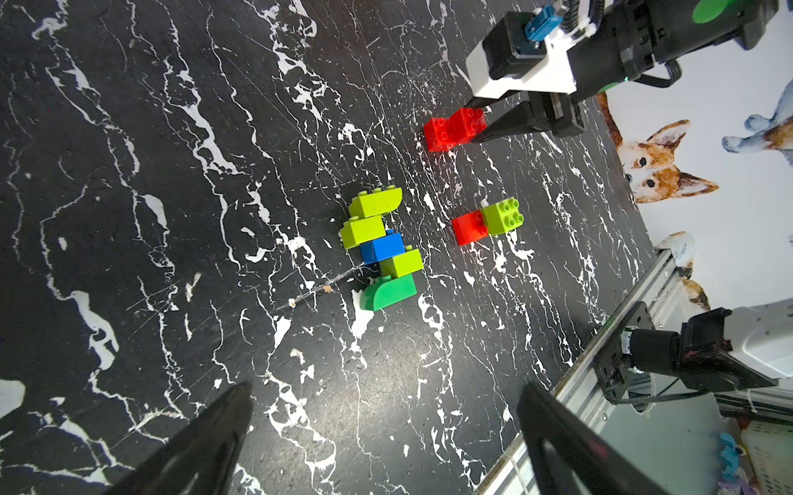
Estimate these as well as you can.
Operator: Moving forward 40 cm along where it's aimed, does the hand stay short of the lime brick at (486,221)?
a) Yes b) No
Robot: b
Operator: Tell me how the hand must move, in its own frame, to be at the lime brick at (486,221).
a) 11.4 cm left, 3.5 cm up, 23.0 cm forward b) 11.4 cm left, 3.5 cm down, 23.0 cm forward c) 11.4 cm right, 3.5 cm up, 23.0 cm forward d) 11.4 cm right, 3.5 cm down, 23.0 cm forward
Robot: d
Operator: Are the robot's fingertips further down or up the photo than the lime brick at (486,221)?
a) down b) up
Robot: a
